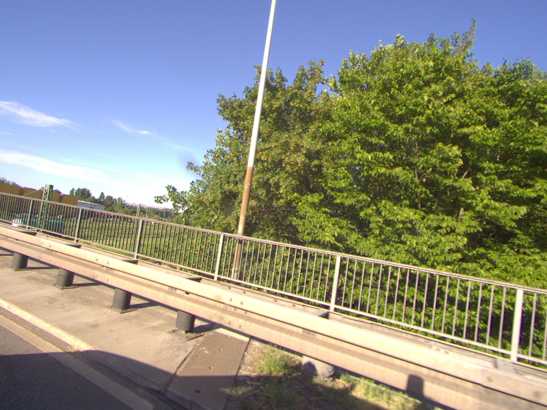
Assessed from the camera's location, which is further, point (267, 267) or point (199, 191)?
point (199, 191)

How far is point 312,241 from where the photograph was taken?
664 centimetres

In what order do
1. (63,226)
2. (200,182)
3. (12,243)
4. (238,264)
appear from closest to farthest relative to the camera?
(12,243) < (238,264) < (63,226) < (200,182)

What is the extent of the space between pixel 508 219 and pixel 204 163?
468 inches

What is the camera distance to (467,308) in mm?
6996

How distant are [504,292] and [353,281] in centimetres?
268

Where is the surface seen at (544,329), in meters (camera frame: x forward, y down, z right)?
(8.00, 2.86, 6.46)

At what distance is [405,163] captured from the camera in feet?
27.5

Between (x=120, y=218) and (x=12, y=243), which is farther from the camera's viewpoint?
(x=120, y=218)

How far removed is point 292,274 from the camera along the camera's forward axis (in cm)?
707

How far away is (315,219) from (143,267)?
6161 centimetres

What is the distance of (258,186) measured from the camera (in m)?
8.03

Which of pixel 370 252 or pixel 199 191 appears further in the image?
pixel 199 191

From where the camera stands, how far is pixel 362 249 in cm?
685

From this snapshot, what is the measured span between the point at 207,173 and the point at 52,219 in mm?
5421

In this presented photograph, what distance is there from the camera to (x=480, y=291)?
6.36m

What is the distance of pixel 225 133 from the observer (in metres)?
14.0

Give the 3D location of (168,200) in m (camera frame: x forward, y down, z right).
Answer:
(13.29, -0.16, -4.13)

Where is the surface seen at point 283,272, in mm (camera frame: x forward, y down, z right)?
(6637, 1279, 206)

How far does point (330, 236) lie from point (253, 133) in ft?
12.5

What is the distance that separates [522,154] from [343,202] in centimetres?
513

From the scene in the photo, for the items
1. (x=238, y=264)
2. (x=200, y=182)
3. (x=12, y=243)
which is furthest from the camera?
(x=200, y=182)

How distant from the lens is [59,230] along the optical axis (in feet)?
31.5
